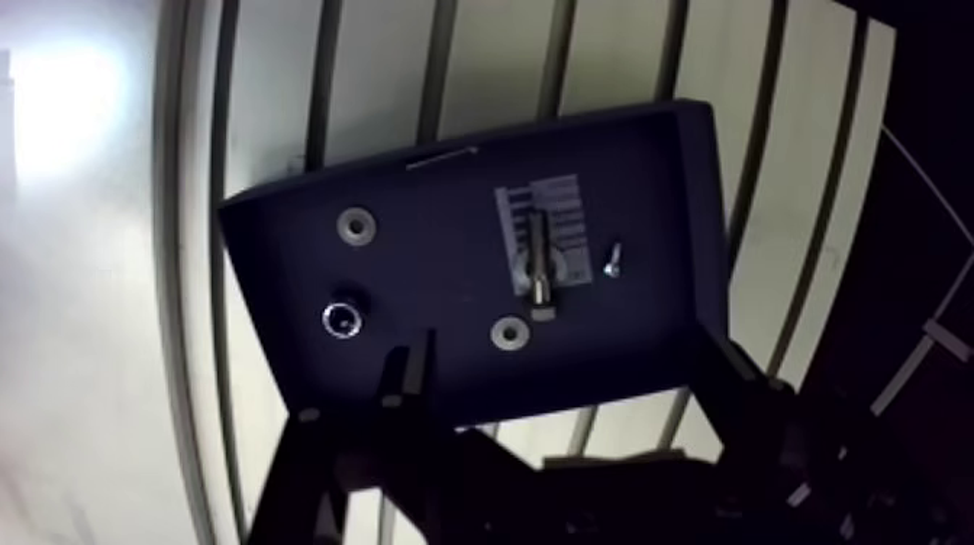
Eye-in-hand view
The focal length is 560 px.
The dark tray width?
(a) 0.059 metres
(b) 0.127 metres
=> b
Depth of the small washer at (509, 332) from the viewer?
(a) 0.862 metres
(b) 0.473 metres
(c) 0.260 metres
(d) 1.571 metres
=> c
